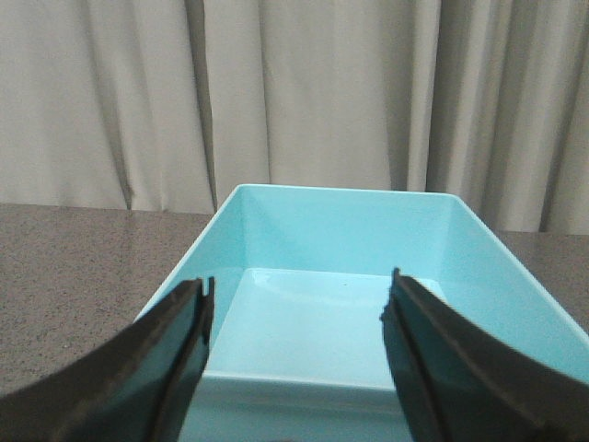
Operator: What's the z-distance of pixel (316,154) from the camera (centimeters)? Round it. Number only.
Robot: 68
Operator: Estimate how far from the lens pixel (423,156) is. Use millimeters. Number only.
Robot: 655
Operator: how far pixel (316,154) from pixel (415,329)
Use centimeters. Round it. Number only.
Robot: 59
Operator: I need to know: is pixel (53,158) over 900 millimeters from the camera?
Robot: No.
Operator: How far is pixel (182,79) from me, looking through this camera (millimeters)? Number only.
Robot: 635
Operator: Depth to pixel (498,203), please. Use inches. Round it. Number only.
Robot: 27
